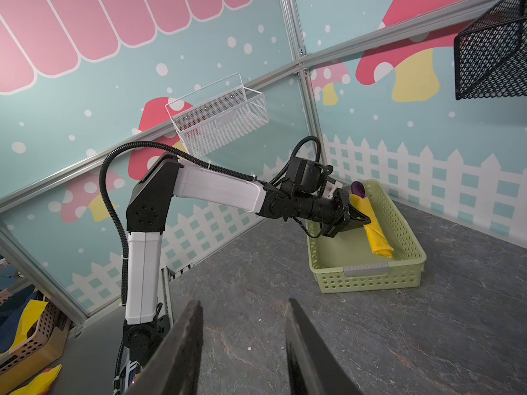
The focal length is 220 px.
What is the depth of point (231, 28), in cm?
68.3
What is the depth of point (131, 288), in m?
0.39
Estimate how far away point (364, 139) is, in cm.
70.8
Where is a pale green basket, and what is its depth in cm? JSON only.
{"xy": [373, 272], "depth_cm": 42.4}
